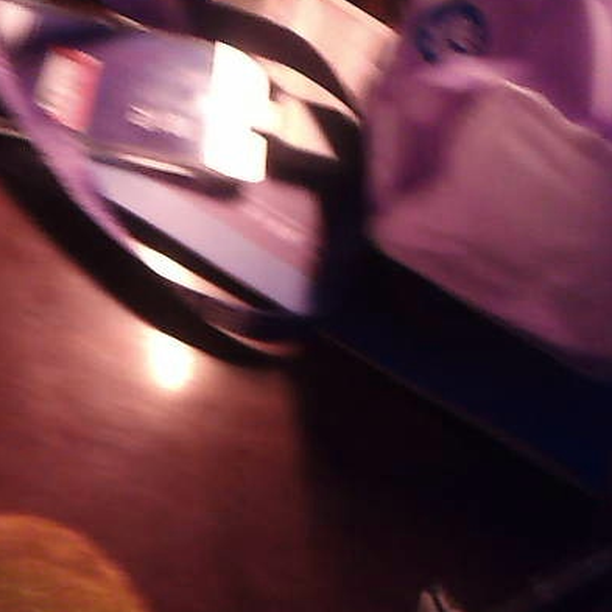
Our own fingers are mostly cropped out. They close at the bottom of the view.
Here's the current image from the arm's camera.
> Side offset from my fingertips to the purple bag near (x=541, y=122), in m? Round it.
0.08 m right
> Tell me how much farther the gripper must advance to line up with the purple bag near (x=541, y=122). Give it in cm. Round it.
11 cm
